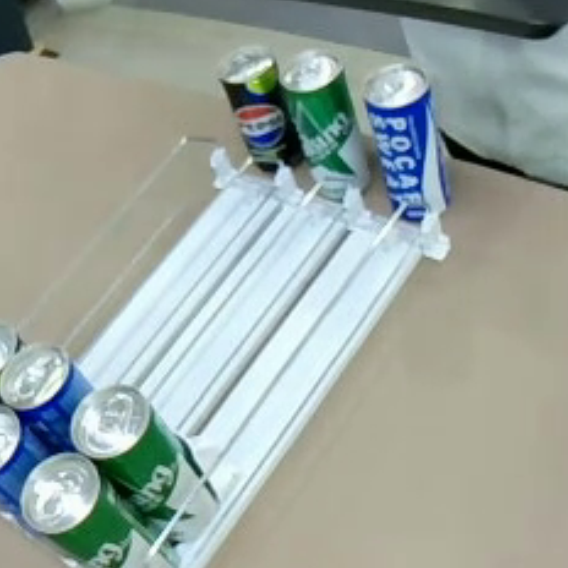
Set the gripper width for the green can at column 118, row 429: how wide is it (cm)? Digits only.
4.8
Along the viewing direction, how far away is the rack at column 231, row 329 (cm)? Digits only.
71.9
